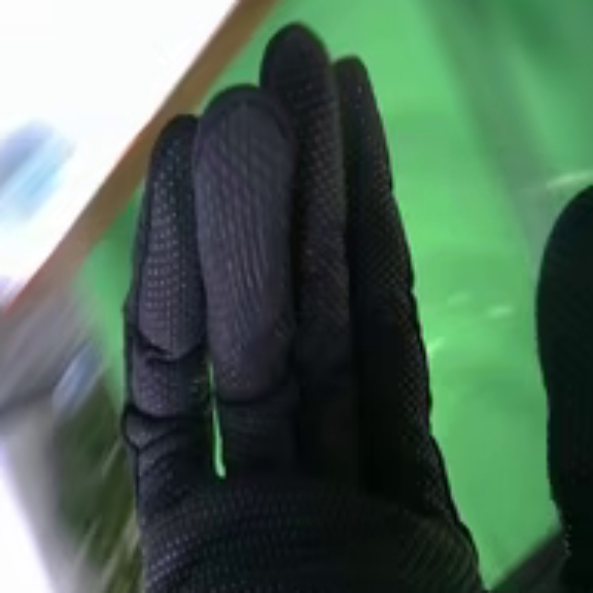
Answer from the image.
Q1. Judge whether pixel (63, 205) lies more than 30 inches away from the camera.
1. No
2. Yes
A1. 1. No

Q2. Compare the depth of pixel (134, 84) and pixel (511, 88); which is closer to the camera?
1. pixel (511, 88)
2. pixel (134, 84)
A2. 2. pixel (134, 84)

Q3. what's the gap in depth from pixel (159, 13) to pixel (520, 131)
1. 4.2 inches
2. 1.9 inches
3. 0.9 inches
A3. 1. 4.2 inches

